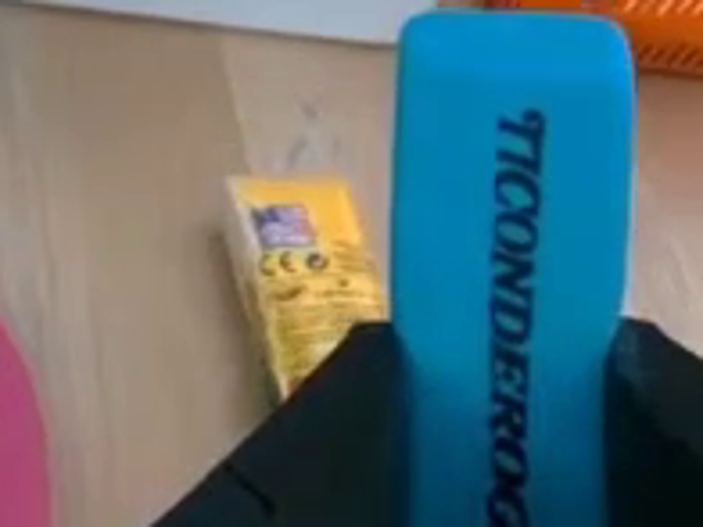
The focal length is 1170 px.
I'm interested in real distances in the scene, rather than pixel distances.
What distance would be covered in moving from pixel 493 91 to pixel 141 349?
0.18 m

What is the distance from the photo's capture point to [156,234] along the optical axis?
29.4 centimetres

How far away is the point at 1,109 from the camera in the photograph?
0.992ft

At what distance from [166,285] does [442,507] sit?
0.619 ft

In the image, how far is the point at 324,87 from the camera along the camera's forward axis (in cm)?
35.4

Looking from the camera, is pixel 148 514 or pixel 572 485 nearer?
pixel 572 485

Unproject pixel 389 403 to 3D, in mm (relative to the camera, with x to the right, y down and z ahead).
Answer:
(3, 10, 88)

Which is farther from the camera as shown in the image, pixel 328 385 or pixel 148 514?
pixel 148 514

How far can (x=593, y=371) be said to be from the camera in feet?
0.34

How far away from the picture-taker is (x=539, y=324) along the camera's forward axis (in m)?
0.10

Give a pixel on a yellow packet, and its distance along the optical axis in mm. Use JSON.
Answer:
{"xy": [303, 281], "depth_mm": 277}

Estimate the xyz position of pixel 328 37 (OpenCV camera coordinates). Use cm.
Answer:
(-0.7, -7.2, 36.6)

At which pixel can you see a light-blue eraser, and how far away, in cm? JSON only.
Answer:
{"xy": [514, 328], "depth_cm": 10.5}

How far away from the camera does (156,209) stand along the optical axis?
0.30 meters

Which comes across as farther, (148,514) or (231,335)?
(231,335)

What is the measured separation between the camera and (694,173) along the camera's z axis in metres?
0.40

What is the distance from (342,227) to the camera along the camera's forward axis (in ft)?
0.96

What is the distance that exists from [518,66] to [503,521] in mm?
41

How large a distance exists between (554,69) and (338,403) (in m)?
0.04
